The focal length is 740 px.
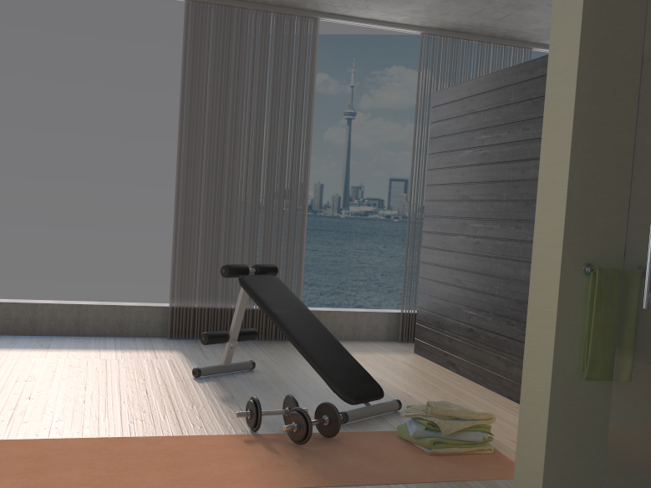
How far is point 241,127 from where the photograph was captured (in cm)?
611

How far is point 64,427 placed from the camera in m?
3.52

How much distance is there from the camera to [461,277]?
17.8 feet

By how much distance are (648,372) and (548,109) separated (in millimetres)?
1101

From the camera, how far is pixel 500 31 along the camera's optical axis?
6.44 metres

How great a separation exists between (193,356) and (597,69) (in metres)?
3.61

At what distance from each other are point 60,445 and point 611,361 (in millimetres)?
2337

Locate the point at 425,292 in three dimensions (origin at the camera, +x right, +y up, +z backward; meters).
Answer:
(0.81, -0.39, -5.99)

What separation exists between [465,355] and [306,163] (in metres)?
2.13

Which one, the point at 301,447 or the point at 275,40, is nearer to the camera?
the point at 301,447

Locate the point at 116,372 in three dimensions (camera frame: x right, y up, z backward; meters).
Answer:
(-1.34, -0.83, -4.74)

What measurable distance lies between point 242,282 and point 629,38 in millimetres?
2591

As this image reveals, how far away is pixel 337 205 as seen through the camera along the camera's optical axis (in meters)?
36.1

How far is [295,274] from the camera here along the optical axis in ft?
20.6

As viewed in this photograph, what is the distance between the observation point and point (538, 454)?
284 cm

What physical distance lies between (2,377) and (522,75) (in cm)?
372

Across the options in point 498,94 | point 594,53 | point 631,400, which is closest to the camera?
point 631,400

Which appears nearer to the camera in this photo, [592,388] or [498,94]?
[592,388]

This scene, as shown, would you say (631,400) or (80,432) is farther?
(80,432)

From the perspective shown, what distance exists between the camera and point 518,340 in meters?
4.64

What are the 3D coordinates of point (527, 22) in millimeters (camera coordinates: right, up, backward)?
(1648, 1807, -6102)

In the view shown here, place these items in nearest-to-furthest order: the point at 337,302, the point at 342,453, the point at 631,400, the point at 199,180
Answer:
1. the point at 631,400
2. the point at 342,453
3. the point at 199,180
4. the point at 337,302

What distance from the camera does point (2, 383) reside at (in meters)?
4.28
